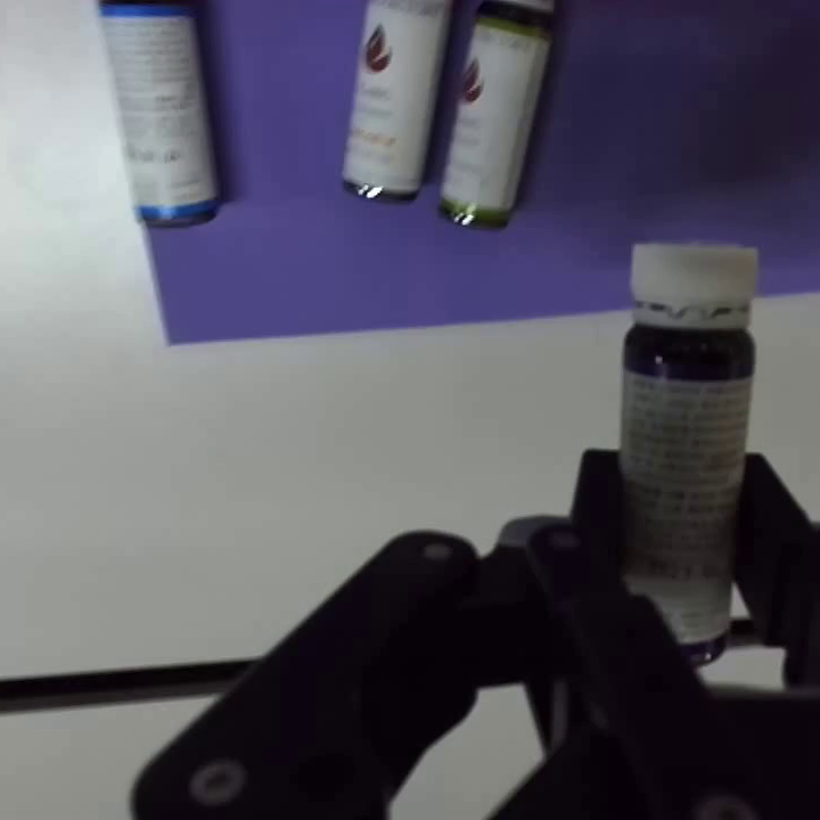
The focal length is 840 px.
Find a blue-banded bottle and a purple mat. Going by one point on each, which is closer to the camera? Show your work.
Blue-banded bottle: pixel (161, 114), depth ~ 23.7 cm
Purple mat: pixel (288, 273), depth ~ 28.8 cm
Comparison: 23.7 < 28.8
Closer to the camera: blue-banded bottle
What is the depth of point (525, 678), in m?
0.123
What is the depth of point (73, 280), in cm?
27.7
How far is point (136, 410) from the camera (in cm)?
30.1
